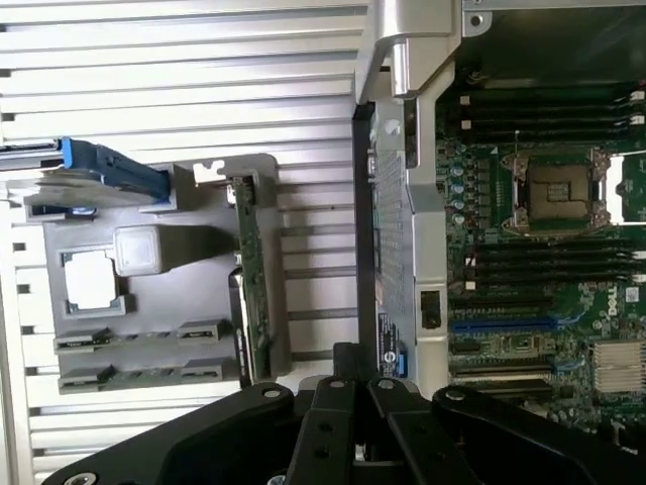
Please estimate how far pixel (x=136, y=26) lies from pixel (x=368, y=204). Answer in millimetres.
275 mm or so.
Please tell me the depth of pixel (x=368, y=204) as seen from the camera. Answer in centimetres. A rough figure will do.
I'd say 35 cm.
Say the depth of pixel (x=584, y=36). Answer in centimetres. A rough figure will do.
Looks like 25 cm.
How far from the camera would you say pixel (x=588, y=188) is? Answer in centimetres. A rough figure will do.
The camera is 35 cm from pixel (x=588, y=188).
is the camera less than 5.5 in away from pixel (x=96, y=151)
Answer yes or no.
no
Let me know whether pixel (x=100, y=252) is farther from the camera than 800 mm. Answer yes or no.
no
